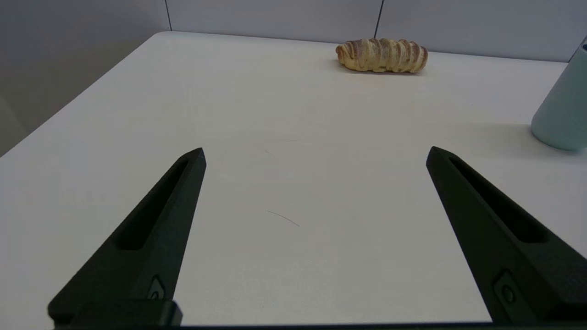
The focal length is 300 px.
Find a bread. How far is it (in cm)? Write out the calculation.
Position in the image: (382, 55)
Opposite edges: (337, 54), (427, 56)
Apparent span = sqrt((427 - 337)^2 + (56 - 54)^2) = 90 px
Physical span ≈ 14.9 cm
Distance from the camera = focal length * physical span / apparent span = 300 * 14.9 / 90 = 49.7 cm
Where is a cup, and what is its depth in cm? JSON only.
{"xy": [561, 110], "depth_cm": 33.4}
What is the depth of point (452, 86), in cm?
47.2
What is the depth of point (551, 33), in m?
0.574
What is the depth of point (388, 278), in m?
0.211
